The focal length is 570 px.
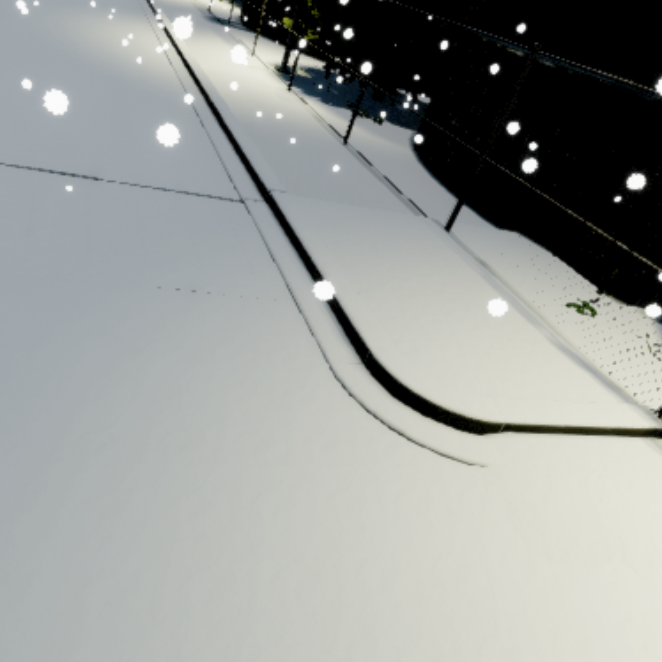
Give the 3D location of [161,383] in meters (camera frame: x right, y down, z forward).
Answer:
(-1.56, 0.48, 4.98)

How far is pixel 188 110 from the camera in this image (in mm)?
13116

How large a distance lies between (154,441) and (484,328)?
4.70 m

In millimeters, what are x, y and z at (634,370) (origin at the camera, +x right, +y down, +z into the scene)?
(3799, 534, 7990)

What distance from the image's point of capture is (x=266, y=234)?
8.36 metres

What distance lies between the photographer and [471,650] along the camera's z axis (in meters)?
3.92

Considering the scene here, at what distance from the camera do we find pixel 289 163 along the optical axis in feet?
40.3

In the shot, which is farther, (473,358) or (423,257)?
(423,257)

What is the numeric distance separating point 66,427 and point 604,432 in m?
5.53

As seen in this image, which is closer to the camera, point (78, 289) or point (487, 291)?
point (78, 289)

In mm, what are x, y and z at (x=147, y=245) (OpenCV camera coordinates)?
(-2391, -1106, 7080)

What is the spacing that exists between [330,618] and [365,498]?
3.87ft

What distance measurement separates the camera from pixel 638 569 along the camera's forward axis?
517cm

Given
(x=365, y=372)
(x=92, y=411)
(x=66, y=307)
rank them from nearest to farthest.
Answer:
1. (x=92, y=411)
2. (x=66, y=307)
3. (x=365, y=372)

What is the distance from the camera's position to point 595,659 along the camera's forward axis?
13.9 ft

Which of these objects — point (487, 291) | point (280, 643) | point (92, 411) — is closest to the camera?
point (280, 643)

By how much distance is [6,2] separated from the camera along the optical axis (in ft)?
57.5

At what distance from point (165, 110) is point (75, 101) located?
82.0 inches

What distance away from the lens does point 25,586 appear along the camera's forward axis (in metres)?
3.08

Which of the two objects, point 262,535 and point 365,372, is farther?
point 365,372

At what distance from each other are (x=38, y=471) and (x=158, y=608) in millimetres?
1336

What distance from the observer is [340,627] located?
12.0 ft

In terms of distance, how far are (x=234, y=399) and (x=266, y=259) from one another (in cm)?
314
